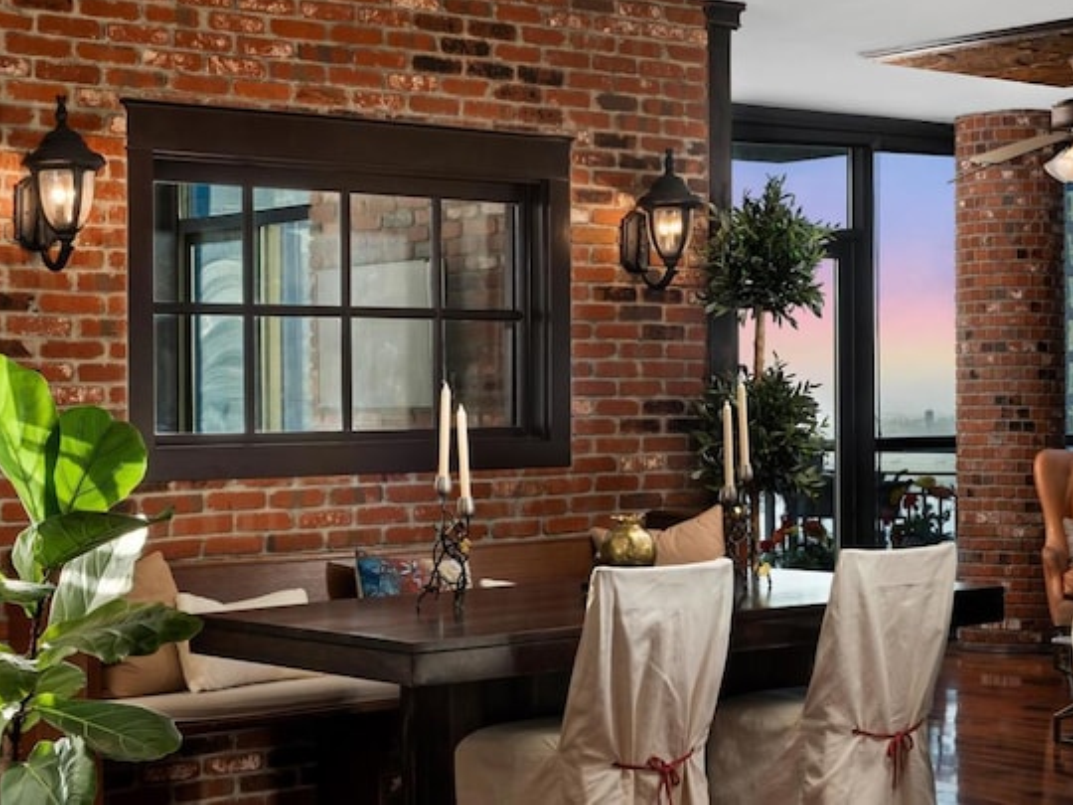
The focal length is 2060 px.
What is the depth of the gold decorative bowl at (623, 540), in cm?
542.6
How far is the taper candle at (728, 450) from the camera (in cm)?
573.8
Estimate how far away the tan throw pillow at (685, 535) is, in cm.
695.7
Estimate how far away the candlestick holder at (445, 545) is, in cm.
530.5
